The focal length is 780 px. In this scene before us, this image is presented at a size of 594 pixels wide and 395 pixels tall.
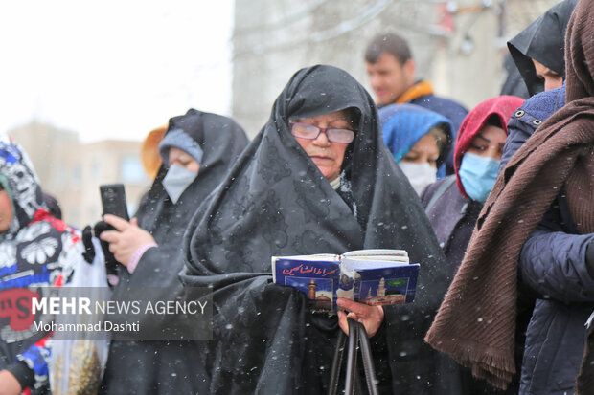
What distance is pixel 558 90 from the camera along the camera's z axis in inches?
109

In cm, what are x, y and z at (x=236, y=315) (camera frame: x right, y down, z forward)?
(-25, 48, 321)

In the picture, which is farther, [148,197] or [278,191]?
[148,197]

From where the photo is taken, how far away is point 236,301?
3.21 meters

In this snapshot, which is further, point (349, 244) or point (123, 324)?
point (123, 324)

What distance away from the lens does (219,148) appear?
4395mm

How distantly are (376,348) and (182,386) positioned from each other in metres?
1.15

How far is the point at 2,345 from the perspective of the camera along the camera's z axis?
402cm

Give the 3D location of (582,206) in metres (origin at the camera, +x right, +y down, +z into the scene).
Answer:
(0.84, 0.03, 2.29)

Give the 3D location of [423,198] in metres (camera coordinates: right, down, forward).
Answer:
(0.67, 0.01, 4.15)

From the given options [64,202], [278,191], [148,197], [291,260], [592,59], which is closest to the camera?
[592,59]

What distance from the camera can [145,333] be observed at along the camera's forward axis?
3902mm

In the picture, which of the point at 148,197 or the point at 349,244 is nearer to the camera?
the point at 349,244

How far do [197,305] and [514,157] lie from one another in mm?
1651

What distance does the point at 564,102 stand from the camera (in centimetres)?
263

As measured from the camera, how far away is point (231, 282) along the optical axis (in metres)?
3.27

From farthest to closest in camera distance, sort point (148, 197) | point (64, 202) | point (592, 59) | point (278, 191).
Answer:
point (64, 202)
point (148, 197)
point (278, 191)
point (592, 59)

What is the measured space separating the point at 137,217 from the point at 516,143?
252 cm

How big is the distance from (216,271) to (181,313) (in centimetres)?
47

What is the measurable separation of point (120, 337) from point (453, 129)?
2439mm

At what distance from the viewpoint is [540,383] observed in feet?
7.68

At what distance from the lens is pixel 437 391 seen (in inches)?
123

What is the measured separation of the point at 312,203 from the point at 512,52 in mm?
1293
